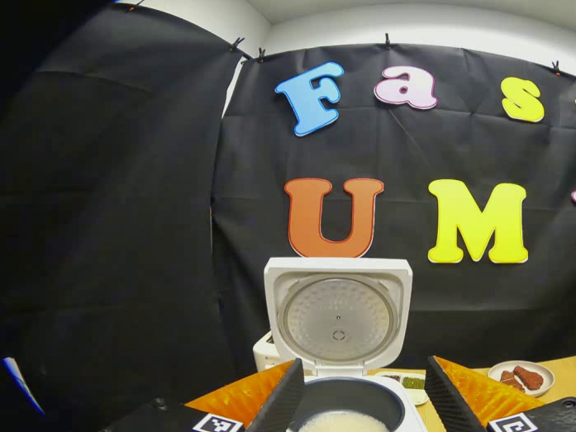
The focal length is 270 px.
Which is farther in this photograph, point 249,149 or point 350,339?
point 249,149

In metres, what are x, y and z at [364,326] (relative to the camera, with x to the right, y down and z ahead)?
(0.114, 0.201, 0.373)

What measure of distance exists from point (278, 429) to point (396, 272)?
31.7 cm

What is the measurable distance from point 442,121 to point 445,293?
0.663 m

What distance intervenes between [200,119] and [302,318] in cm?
82.3

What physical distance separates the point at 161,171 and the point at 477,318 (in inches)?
44.03

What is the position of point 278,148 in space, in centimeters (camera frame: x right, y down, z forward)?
(-4.7, -26.9, 91.2)

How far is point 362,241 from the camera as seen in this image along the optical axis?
777 millimetres

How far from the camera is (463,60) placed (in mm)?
716

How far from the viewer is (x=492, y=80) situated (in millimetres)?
664

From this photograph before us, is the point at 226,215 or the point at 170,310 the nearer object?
the point at 170,310

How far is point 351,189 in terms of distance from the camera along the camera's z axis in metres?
0.814

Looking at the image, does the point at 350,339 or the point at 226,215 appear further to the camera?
the point at 226,215

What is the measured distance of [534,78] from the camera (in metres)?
0.584

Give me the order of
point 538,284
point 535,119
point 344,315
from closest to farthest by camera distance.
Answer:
point 344,315 → point 538,284 → point 535,119

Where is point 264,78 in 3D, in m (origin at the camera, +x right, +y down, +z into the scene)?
(-0.154, -0.651, 0.983)

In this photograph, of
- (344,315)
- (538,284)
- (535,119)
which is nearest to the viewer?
(344,315)

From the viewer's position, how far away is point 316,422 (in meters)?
0.301

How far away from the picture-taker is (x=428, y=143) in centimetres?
75.3

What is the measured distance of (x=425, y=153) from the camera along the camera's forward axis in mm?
754

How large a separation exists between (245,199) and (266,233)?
0.152 metres

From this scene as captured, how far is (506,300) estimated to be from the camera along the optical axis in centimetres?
56.2

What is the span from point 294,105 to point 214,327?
926mm
